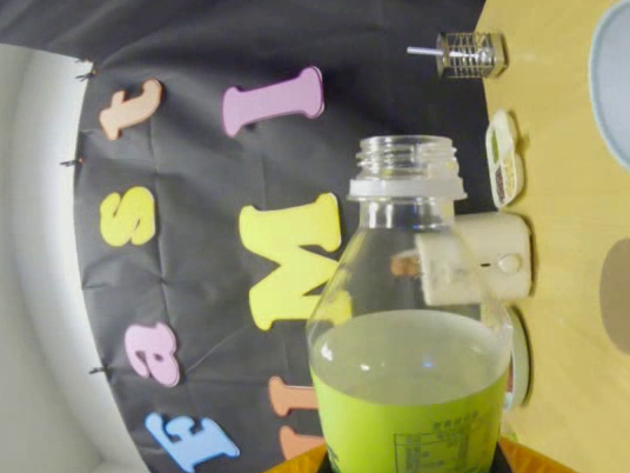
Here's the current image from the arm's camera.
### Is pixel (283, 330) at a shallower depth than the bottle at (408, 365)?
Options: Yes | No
No

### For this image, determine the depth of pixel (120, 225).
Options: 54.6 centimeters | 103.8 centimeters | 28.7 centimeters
103.8 centimeters

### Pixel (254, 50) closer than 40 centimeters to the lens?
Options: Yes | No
No

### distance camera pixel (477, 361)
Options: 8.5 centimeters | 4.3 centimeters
8.5 centimeters

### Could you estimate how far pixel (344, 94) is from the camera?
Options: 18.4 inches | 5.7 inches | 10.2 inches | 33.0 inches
33.0 inches

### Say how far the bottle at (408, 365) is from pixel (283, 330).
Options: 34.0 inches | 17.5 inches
34.0 inches

